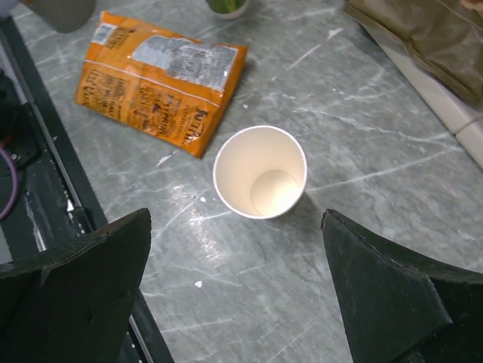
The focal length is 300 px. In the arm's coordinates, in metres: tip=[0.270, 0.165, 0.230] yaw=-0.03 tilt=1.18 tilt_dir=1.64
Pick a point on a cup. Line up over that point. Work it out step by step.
Cup: at (260, 164)
Going straight down, the gripper lands at: (286, 247)
Gap right in the image: about -0.024 m
Gap up in the image: about 0.094 m
Image right, in the arm's axes = (cos(yaw), sin(yaw)) = (cos(-0.03), sin(-0.03)) = (1.000, -0.030)
Image up, in the arm's axes = (-sin(yaw), cos(yaw)) = (0.030, 1.000)
Move = gap right * image right + gap up * image up = -0.024 * (1.000, -0.030) + 0.094 * (0.030, 1.000) = (-0.021, 0.095) m
Target = tip + move = (0.270, 0.165) + (-0.021, 0.095) = (0.249, 0.260) m
Length of the move = sqrt((-0.021)^2 + 0.095^2) = 0.097 m
Lined up to begin with (within 0.02 m)? 0.097 >= 0.02, so no
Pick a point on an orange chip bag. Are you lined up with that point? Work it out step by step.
Orange chip bag: at (167, 83)
Going straight down, the gripper lands at: (286, 247)
Gap right in the image: about -0.157 m
Gap up in the image: about 0.224 m
Image right, in the arm's axes = (cos(yaw), sin(yaw)) = (cos(-0.03), sin(-0.03)) = (1.000, -0.030)
Image up, in the arm's axes = (-sin(yaw), cos(yaw)) = (0.030, 1.000)
Move = gap right * image right + gap up * image up = -0.157 * (1.000, -0.030) + 0.224 * (0.030, 1.000) = (-0.150, 0.229) m
Target = tip + move = (0.270, 0.165) + (-0.150, 0.229) = (0.120, 0.394) m
Length of the move = sqrt((-0.150)^2 + 0.229^2) = 0.274 m
Lined up (within 0.02 m)? 0.274 >= 0.02, so no
